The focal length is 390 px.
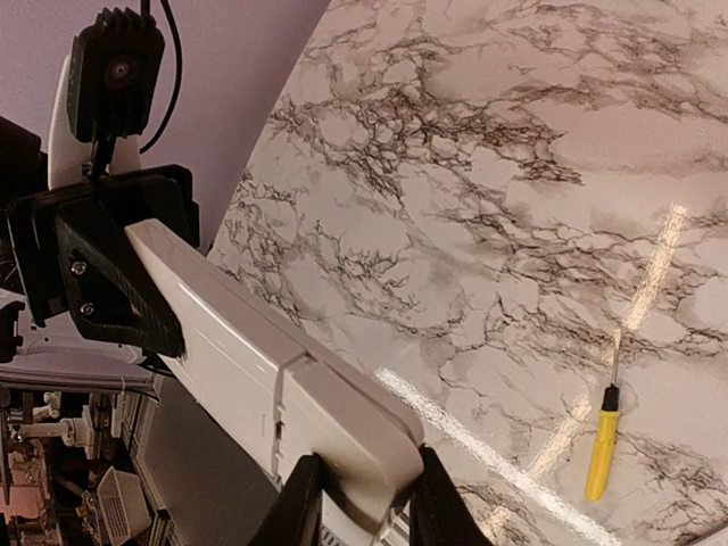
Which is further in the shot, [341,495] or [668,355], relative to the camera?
[668,355]

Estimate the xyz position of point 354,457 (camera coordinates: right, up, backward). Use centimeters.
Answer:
(0.0, -4.0, -7.8)

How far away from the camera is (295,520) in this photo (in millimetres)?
63

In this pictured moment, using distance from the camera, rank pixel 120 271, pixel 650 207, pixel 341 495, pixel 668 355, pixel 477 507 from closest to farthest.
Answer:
pixel 341 495
pixel 120 271
pixel 668 355
pixel 650 207
pixel 477 507

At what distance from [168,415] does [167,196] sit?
733 mm

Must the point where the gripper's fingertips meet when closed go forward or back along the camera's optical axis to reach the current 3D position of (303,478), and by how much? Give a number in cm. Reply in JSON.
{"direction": "back", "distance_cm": 1.9}

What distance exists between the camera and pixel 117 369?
73.9 centimetres

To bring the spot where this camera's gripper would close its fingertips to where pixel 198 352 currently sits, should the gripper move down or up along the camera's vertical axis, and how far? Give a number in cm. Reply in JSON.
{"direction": "up", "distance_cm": 2.5}

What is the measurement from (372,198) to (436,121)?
0.122 m

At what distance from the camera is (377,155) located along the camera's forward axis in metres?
0.484

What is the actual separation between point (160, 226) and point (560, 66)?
40.8cm

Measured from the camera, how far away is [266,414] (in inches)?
3.93

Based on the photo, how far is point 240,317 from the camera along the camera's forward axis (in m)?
0.105

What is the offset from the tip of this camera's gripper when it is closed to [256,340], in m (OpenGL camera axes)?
(-0.028, 0.033, -0.004)

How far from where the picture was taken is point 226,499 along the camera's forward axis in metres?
0.569

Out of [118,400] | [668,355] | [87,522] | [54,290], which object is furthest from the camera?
[87,522]

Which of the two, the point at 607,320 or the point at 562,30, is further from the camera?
the point at 562,30

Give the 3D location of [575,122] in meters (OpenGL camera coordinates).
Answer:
(0.216, 0.145, -0.326)

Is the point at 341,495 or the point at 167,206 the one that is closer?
the point at 341,495

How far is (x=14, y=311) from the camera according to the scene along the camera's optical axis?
0.364 m

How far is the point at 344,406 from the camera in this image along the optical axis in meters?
0.083

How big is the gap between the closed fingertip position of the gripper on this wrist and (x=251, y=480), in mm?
543

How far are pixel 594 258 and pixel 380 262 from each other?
23.5 centimetres

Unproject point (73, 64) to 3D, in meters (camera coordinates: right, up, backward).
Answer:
(-0.110, 0.080, -0.111)

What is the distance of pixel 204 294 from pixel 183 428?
71.8 centimetres

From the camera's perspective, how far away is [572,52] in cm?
33.2

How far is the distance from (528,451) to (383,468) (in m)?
0.303
